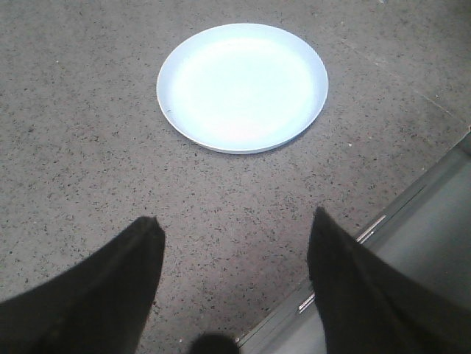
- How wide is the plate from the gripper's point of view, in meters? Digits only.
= 0.182
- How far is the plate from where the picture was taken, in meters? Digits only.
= 0.406
